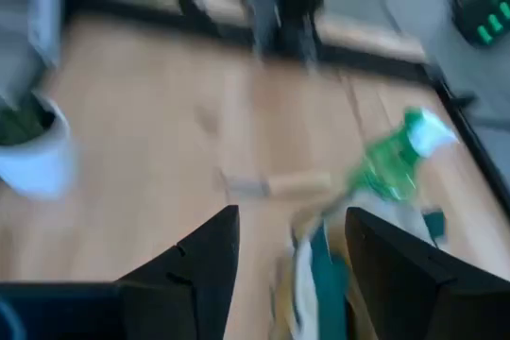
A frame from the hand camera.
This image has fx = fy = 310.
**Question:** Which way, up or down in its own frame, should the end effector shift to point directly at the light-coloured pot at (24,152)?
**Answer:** down

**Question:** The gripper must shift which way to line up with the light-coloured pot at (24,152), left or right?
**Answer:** left

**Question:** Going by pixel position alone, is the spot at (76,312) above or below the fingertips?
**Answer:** below

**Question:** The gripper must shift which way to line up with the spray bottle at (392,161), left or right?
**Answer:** right

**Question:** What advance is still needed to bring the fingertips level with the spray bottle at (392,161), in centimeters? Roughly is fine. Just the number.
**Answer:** 28

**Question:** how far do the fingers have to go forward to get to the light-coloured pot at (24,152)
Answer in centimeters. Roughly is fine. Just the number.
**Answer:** 16

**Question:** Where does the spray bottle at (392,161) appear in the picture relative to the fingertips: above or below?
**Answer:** above

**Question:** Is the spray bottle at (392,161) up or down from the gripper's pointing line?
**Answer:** down

